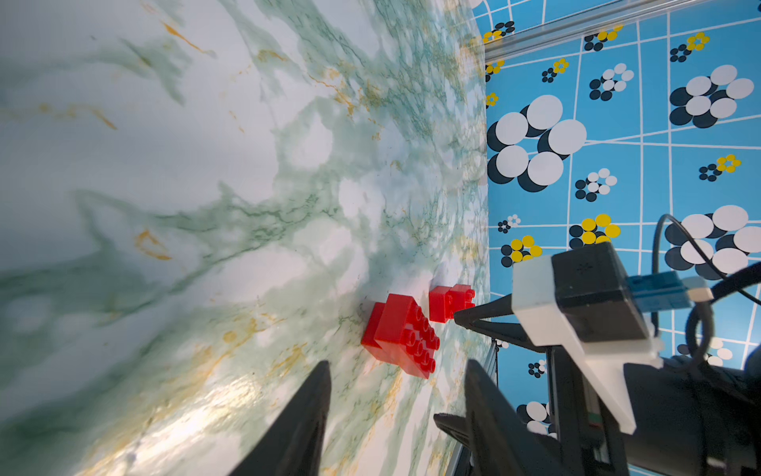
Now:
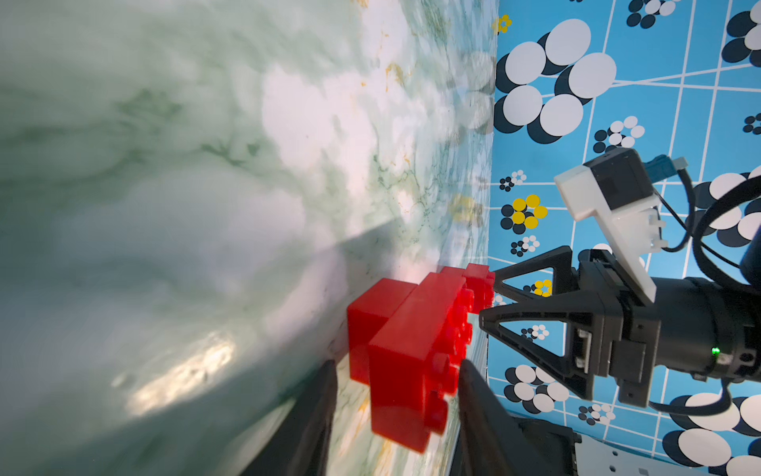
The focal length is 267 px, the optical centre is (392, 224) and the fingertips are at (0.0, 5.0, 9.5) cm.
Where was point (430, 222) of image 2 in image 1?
[423, 251]
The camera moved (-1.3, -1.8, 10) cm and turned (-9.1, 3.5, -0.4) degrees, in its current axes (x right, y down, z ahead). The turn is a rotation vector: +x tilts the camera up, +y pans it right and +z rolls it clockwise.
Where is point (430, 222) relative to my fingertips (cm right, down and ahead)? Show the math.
Match in image 1: (423, 251)
Lens distortion: small
Without the rotation = (423, 251) rotated by (9.1, -3.5, 0.4) degrees = (406, 209)
Disparity in x = 406 - 430 = -24 px
Pixels from centre = 406 - 392 = 14 px
Depth = (focal length * move right - pixels from centre * move ahead) / disparity = (267 * (-1.3) - 14 * 10) / (-24) = (-347.1 - 140) / (-24) = -487.1 / (-24) = 20.3 cm
Right of the camera = (x - centre x) * depth / focal length = (430 - 392) * 20.3 / 267 = 2.9 cm
Down from the camera = (y - centre y) * depth / focal length = (222 - 224) * 20.3 / 267 = -0.2 cm
Offset = (right, down, depth) - fingertips = (2.9, -0.2, 20.3) - (0.0, 5.0, 9.5) = (2.9, -5.2, 10.8) cm
Is that point where the fingertips would close? no
